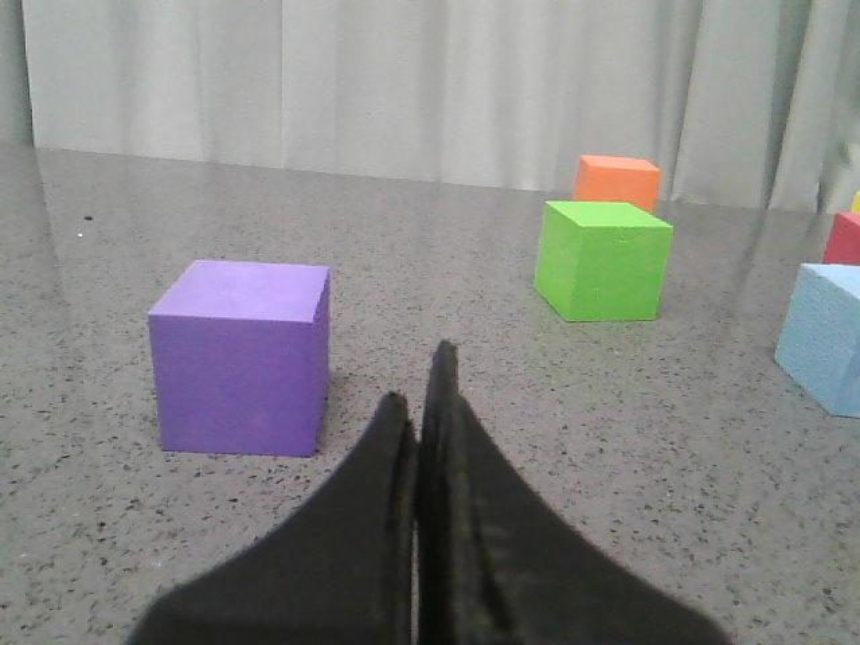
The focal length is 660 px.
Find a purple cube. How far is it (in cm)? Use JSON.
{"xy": [243, 356], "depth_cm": 24.4}
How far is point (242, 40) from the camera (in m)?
0.712
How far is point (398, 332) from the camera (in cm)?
37.5
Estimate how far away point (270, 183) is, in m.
0.689
